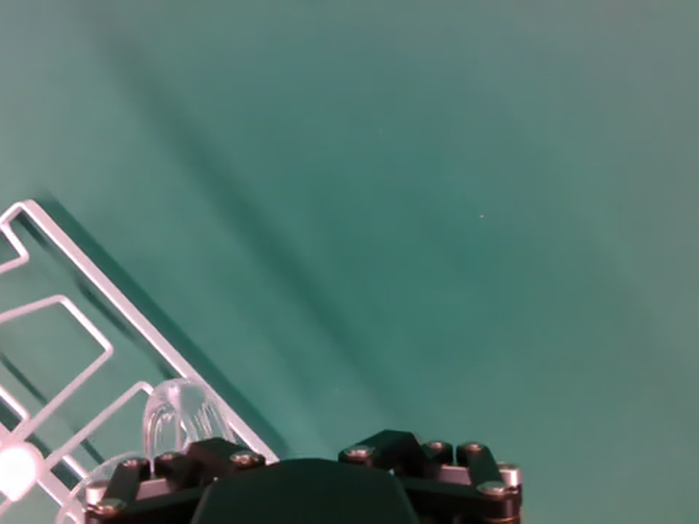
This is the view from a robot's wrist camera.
In camera coordinates, the point at x=376, y=171 has a depth of three hundred eighty millimetres.
The point at x=201, y=268 lies at roughly three hundred ninety-eight millimetres from the camera.
The 3D distance between the point at x=201, y=268 and the point at x=6, y=150 comes to one hundred thirty-six millimetres.
In this image, the depth of the point at x=6, y=150 is roughly three hundred eighty-six millimetres.
